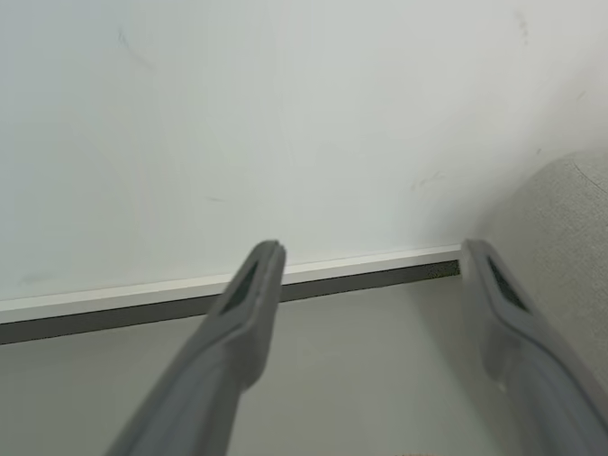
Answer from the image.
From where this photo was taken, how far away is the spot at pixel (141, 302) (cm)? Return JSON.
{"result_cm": 60.8}
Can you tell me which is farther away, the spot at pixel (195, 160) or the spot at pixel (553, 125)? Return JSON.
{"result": "spot at pixel (553, 125)"}
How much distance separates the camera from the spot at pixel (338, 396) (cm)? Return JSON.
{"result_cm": 58.0}
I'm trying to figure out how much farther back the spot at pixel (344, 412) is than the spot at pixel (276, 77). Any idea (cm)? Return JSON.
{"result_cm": 9.4}
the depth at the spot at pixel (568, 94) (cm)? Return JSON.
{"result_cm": 59.2}
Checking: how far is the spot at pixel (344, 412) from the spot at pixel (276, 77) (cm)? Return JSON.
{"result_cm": 41.6}
